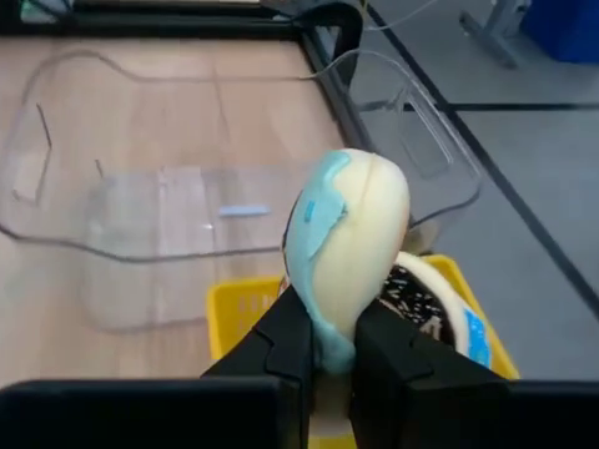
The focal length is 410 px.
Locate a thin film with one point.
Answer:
(316, 213)

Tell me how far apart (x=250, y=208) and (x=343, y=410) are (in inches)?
10.25

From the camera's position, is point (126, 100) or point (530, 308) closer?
point (126, 100)

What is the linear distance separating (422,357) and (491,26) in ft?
10.36

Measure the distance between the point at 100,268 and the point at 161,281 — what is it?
0.04m

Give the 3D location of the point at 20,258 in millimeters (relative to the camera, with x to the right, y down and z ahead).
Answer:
(-198, 24, 276)

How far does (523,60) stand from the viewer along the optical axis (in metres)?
2.60

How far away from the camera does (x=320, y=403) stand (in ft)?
0.29

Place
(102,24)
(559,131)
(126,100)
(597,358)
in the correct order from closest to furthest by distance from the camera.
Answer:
(126,100), (102,24), (597,358), (559,131)

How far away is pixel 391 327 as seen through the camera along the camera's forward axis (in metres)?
0.08

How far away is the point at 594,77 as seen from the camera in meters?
2.56

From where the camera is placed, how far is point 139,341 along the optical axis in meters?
0.25

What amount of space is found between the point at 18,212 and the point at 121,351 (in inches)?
5.90

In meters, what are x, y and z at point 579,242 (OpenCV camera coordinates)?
(1.075, 0.070, 1.591)

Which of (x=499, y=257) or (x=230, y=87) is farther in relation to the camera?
(x=499, y=257)

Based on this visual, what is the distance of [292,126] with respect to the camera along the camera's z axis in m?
0.42

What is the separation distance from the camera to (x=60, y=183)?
0.33m

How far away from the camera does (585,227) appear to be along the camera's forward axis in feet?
5.43
